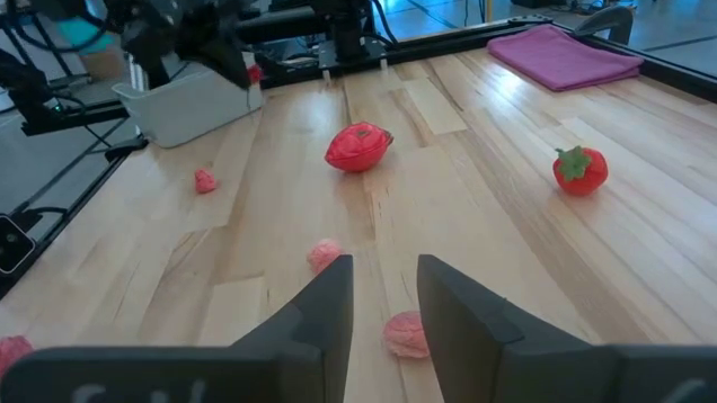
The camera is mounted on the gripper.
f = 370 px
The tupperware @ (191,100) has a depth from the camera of 0.523 m.
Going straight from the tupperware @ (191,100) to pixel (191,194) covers 0.180 m.
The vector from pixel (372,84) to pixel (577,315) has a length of 0.490 m.
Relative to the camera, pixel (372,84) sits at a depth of 0.617 m.
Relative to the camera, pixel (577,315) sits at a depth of 0.221 m.
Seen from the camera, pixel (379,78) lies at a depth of 0.638 m.
